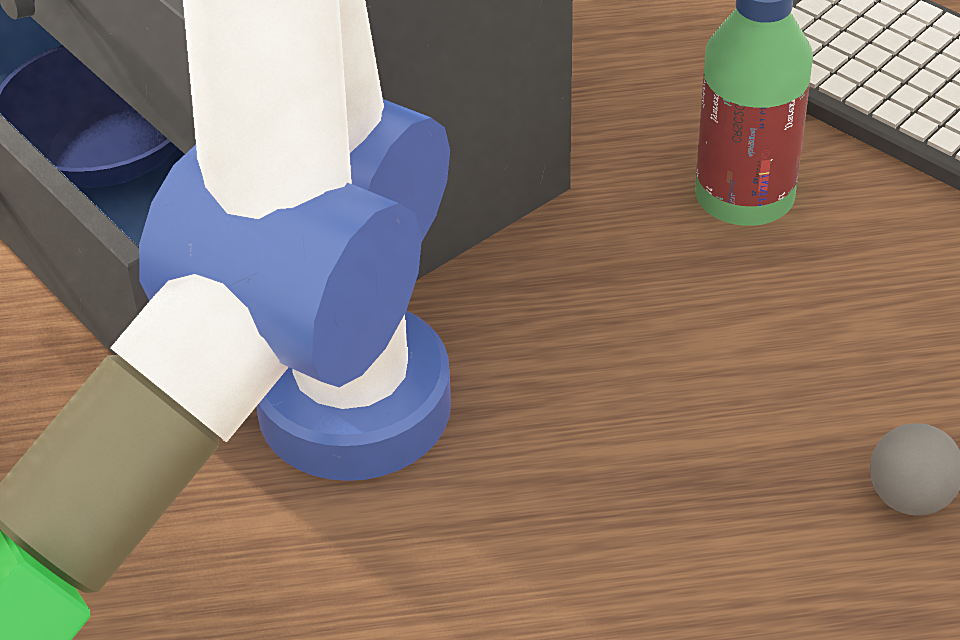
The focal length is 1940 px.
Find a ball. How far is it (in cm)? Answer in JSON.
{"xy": [916, 469], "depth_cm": 92.8}
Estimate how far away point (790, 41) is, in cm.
102.9
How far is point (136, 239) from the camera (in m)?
1.09
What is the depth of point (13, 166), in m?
1.01
